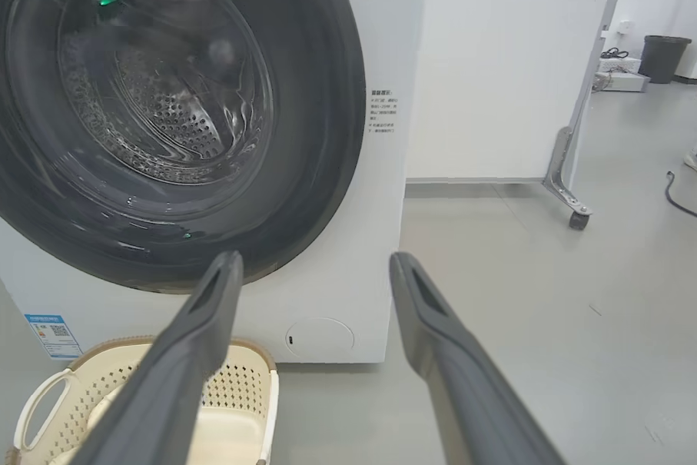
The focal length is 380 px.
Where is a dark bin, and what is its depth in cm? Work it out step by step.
Location: (664, 49)
Edge pixels: (659, 83), (668, 37)
Size in pixels = sqrt((668 - 659)^2 + (83 - 37)^2) = 47 px
Actual size: about 28.0 cm
Distance from the camera = focal length * actual size / size in pixels = 380 * 28.0 / 47 = 226.4 cm
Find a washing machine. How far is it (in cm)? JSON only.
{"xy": [165, 91], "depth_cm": 45.7}
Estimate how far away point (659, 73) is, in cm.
241.7
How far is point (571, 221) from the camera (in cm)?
104.7
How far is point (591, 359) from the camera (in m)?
0.681
